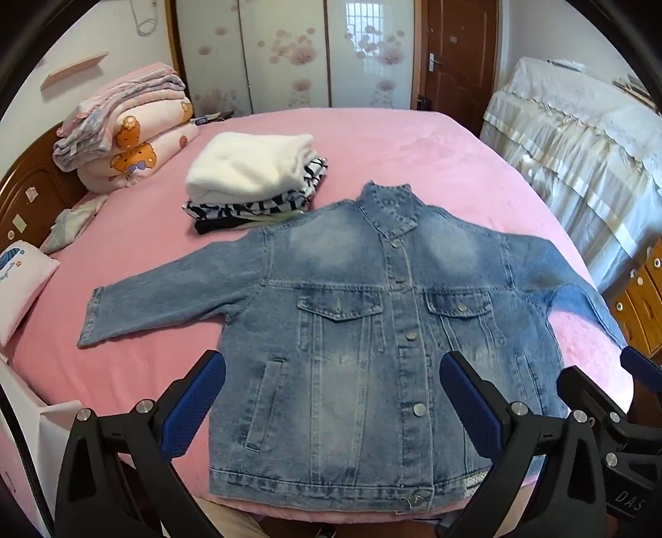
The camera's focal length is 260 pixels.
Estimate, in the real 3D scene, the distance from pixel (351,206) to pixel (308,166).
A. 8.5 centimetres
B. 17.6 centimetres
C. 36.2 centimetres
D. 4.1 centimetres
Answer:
B
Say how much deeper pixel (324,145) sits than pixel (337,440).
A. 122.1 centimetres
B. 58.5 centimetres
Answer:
B
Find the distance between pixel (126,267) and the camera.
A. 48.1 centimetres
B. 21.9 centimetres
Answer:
A
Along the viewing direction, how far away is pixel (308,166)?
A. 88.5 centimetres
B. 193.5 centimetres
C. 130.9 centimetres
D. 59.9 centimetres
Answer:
D
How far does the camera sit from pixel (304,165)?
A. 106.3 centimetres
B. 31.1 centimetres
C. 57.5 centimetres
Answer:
C
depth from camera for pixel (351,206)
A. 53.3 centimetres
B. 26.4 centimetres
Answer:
A
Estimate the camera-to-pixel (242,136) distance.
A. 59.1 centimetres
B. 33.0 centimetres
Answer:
A
